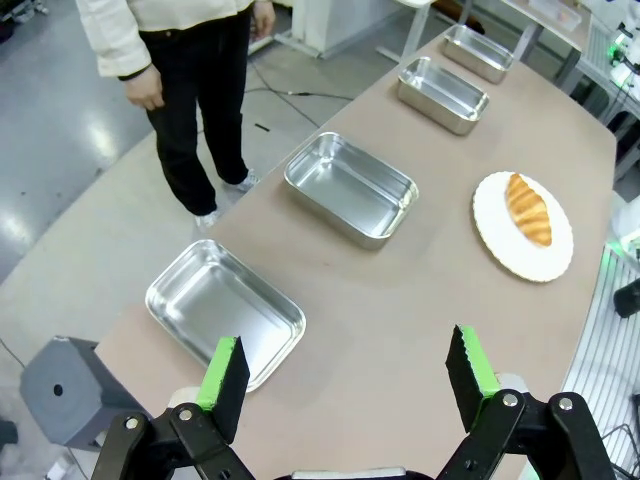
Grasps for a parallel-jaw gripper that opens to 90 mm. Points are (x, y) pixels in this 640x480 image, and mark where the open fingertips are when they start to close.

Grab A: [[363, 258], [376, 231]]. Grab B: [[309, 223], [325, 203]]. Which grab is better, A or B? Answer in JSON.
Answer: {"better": "B", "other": "off_balance"}

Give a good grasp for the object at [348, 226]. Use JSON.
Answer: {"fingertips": [[324, 237], [340, 210]]}

